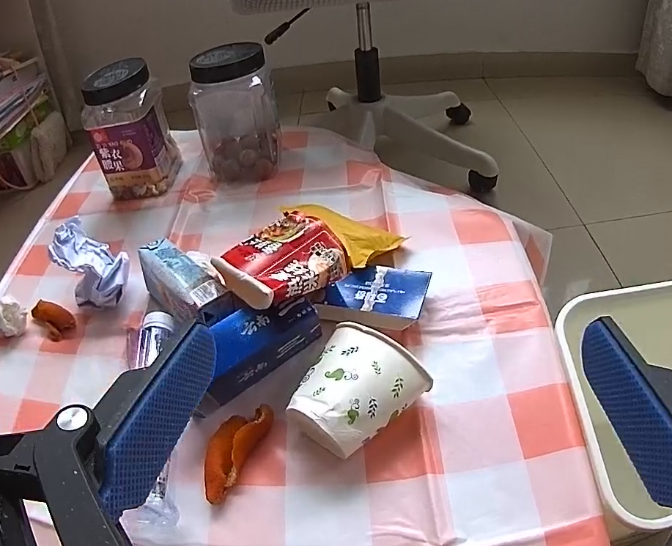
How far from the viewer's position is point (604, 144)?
3.211 ft

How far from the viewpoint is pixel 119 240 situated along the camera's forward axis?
1.664ft

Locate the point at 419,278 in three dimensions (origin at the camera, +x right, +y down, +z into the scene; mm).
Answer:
(71, 5, 381)

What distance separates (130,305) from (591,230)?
2.610 feet

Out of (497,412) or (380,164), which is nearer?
(497,412)

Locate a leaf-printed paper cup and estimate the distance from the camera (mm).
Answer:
(361, 398), 286 mm

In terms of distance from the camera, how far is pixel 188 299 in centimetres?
35.3

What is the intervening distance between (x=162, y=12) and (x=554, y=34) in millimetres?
1276

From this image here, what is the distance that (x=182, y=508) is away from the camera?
285 millimetres

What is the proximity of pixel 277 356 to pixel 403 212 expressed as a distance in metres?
0.218

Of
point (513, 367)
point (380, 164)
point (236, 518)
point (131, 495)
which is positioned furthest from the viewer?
point (380, 164)

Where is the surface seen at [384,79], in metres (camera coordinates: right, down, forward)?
(0.145, -0.613, 1.342)

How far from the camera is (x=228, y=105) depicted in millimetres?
488

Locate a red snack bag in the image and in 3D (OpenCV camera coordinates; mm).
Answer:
[292, 266], at (-32, -4, 333)

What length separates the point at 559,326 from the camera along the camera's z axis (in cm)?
34.6

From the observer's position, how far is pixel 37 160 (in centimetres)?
114.9

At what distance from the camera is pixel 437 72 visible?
1.316 meters

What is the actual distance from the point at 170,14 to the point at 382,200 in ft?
3.697

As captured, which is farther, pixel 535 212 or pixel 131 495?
pixel 535 212
